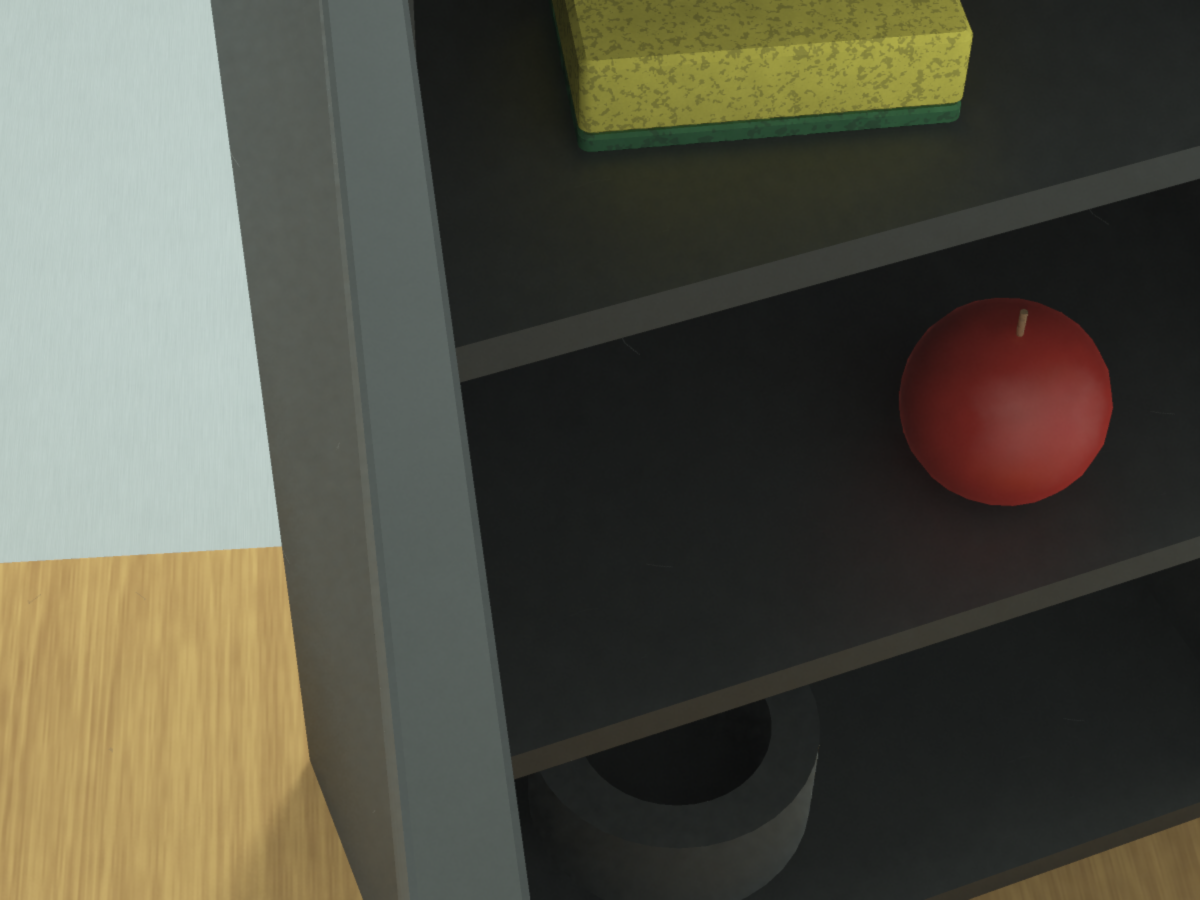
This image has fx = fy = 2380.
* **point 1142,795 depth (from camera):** 963mm
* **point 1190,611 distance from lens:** 1002mm
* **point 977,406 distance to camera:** 772mm
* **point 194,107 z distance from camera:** 2386mm
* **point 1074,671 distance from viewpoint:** 1003mm
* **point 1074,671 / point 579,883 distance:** 233mm
